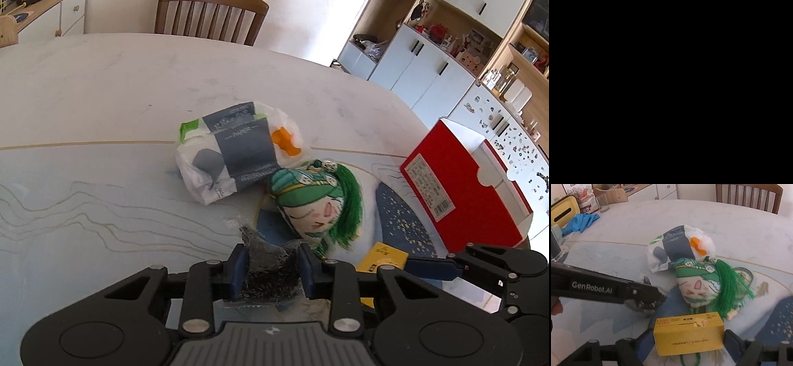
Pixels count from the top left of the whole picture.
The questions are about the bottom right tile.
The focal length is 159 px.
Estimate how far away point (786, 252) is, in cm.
30.0
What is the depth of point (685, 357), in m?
0.18
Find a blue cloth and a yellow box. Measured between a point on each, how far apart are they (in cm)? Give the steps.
Blue cloth: pixel (581, 221), depth: about 46.2 cm
Yellow box: pixel (688, 332), depth: about 13.0 cm
Difference across the image: about 53.1 cm
Depth difference = 46.2 - 13.0 = 33.2 cm
Straight-line distance = sqrt(difference across the image^2 + depth difference^2) = sqrt(53.1^2 + 33.2^2) = 62.6 cm
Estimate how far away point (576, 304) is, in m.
0.25
